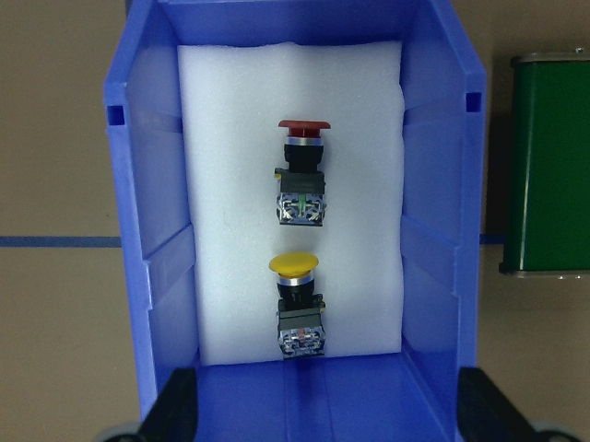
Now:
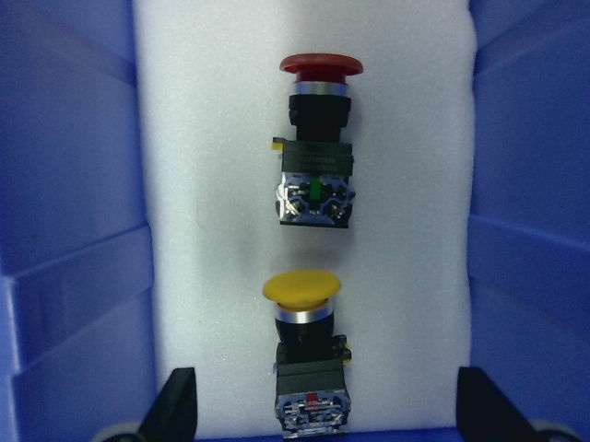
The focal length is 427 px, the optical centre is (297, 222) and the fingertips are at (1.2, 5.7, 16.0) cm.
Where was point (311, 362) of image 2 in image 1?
[300, 309]
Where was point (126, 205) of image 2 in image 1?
[181, 213]
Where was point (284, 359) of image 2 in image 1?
[283, 308]
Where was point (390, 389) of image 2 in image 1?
[352, 328]
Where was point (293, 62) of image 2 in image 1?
[286, 125]
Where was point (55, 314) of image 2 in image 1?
[162, 280]
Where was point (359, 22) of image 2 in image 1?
[328, 91]
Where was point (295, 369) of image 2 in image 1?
[290, 314]
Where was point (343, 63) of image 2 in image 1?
[317, 127]
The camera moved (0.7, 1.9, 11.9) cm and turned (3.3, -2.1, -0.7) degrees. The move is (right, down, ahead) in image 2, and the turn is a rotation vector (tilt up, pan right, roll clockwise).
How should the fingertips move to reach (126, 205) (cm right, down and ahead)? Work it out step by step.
Same point in image 1: (181, 213)
Lens distortion: small
Corrected for the turn = (181, 213) rotated by (-3.3, 2.1, 0.7) degrees = (198, 236)
Shift in x = 198 - 126 = 72 px
Pixels from centre = 198 - 297 = -99 px
Depth = (focal length * move right - pixels from centre * move ahead) / shift = (427 * 0.7 - (-99) * 11.9) / 72 = (298.9 - (-1178.1)) / 72 = 1477 / 72 = 20.5 cm
Right of the camera = (x - centre x) * depth / focal length = (126 - 297) * 20.5 / 427 = -8.2 cm
Down from the camera = (y - centre y) * depth / focal length = (205 - 222) * 20.5 / 427 = -0.8 cm
From the fingertips = (right, down, depth) - fingertips = (-8.2, -0.8, 20.5) - (1.2, 5.7, 16.0) = (-9.4, -6.5, 4.5) cm
If I closed now, would that point be between the fingertips? no
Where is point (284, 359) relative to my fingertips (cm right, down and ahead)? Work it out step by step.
Same point in image 1: (283, 308)
Lens distortion: small
Corrected for the turn = (283, 308) rotated by (-3.3, 2.1, 0.7) degrees = (297, 334)
Shift in y = 334 - 359 = -25 px
Pixels from centre = 334 - 222 = 112 px
Depth = (focal length * move down - pixels from centre * move ahead) / shift = (427 * 1.9 - 112 * 11.9) / (-25) = (811.3 - 1332.8) / (-25) = -521.5 / (-25) = 20.9 cm
Right of the camera = (x - centre x) * depth / focal length = (284 - 297) * 20.9 / 427 = -0.6 cm
Down from the camera = (y - centre y) * depth / focal length = (359 - 222) * 20.9 / 427 = 6.7 cm
From the fingertips = (right, down, depth) - fingertips = (-0.6, 6.7, 20.9) - (1.2, 5.7, 16.0) = (-1.8, 1.0, 4.9) cm
If I closed now, would that point be between the fingertips? no
